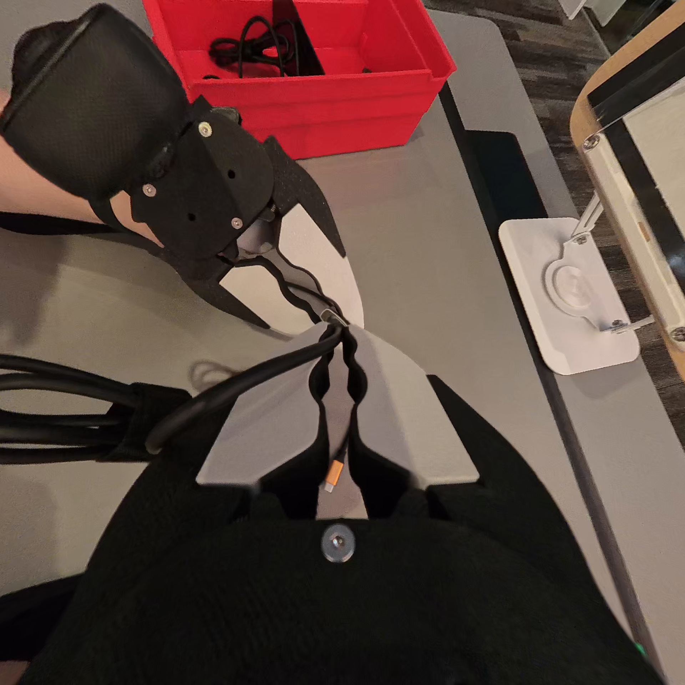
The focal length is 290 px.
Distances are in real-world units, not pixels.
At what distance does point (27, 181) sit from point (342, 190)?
29.0cm

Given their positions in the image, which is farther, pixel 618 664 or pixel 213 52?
pixel 213 52

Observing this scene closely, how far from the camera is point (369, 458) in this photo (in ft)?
0.227

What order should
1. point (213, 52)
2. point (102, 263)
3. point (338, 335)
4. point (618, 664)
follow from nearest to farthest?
1. point (618, 664)
2. point (338, 335)
3. point (102, 263)
4. point (213, 52)

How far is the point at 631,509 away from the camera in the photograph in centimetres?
33.5

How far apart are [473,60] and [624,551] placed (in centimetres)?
75.0

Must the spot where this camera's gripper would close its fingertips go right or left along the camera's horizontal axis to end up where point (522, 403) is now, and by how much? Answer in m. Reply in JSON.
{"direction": "right", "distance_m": 0.216}

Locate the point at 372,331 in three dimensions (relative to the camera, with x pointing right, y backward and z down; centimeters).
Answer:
(3.4, -32.7, -1.3)

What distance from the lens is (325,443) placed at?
0.247ft

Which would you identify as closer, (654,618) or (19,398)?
(19,398)

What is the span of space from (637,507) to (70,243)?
2.239 ft

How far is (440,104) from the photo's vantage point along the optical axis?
1.486 feet

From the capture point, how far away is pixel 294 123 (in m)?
0.310

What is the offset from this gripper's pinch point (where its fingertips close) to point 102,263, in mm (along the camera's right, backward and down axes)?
(-237, -140, -71)

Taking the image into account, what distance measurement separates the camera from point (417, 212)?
1.268 feet

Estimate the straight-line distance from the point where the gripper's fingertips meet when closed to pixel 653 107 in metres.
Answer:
0.348

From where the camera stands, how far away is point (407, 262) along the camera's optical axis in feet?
1.188

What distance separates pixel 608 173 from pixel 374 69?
1.159 feet

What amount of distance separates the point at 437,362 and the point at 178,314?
0.928ft

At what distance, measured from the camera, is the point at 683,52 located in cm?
23.5

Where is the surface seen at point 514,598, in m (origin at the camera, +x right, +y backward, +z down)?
(0.026, -0.044, 0.039)

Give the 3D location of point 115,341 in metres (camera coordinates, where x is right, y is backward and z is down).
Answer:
(-0.213, -0.270, -0.001)

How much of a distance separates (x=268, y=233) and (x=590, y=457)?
1.410ft

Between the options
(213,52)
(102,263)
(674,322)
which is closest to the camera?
(674,322)

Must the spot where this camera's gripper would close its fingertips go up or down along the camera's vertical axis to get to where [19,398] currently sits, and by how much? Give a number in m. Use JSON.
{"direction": "down", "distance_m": 0.054}

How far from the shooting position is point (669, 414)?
1313 mm

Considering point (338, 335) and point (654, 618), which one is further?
point (654, 618)
